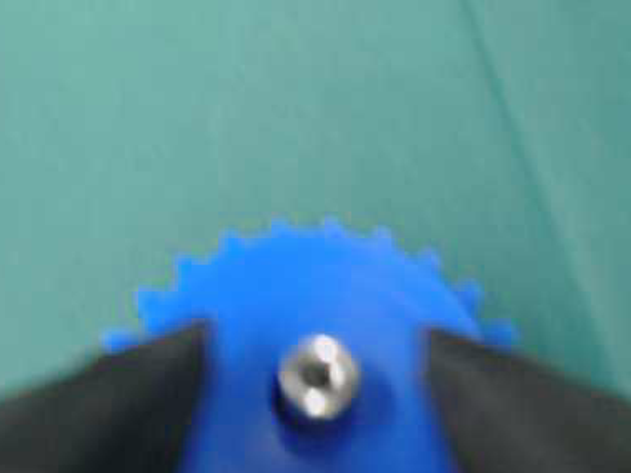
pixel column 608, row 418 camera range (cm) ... 11.1
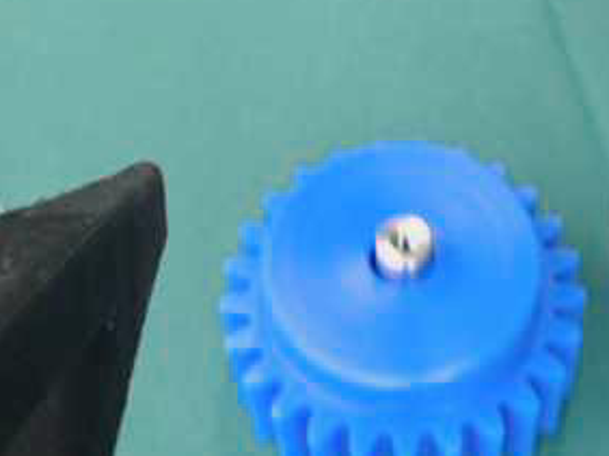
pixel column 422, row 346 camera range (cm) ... 28.0
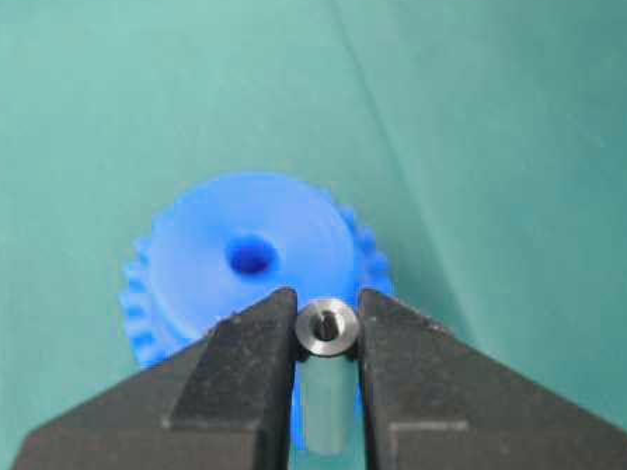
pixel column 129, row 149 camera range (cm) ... 33.6
